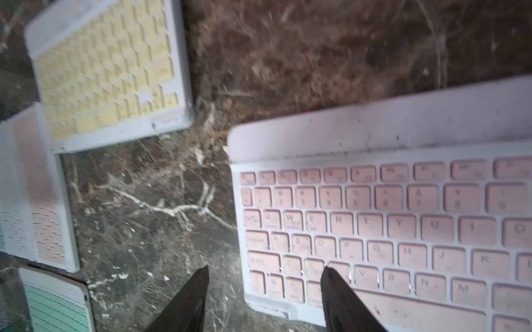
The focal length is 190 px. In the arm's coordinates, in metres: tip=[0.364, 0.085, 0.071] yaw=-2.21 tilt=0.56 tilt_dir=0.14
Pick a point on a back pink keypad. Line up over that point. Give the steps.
Back pink keypad: at (420, 228)
Spot straight below the gripper: (293, 235)
Error right in the image: about 0.078 m
Error up in the image: about 0.017 m
Image right, in the arm's axes = (cos(yaw), sin(yaw)) = (cos(-2.21), sin(-2.21)) = (-0.597, -0.803)
Image up, in the arm's axes = (-sin(yaw), cos(yaw)) = (0.803, -0.597)
Move = error right * image right + error up * image up = 0.078 * (-0.597, -0.803) + 0.017 * (0.803, -0.597) = (-0.033, -0.073) m
Goal = tip + move = (0.364, 0.085) + (-0.033, -0.073) = (0.331, 0.012) m
Distance to move = sqrt((-0.033)^2 + (-0.073)^2) = 0.080 m
Lined up already (within 0.02 m)? 0.080 >= 0.02, so no
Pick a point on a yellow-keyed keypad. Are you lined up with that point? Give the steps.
Yellow-keyed keypad: at (111, 61)
Spot straight below the gripper: (293, 235)
Error right in the image: about -0.189 m
Error up in the image: about 0.147 m
Image right, in the arm's axes = (cos(yaw), sin(yaw)) = (cos(-2.21), sin(-2.21)) = (-0.597, -0.803)
Image up, in the arm's axes = (-sin(yaw), cos(yaw)) = (0.803, -0.597)
Move = error right * image right + error up * image up = -0.189 * (-0.597, -0.803) + 0.147 * (0.803, -0.597) = (0.231, 0.064) m
Goal = tip + move = (0.364, 0.085) + (0.231, 0.064) = (0.595, 0.149) m
Distance to move = sqrt(0.231^2 + 0.064^2) = 0.240 m
Lined up (within 0.02 m)? 0.240 >= 0.02, so no
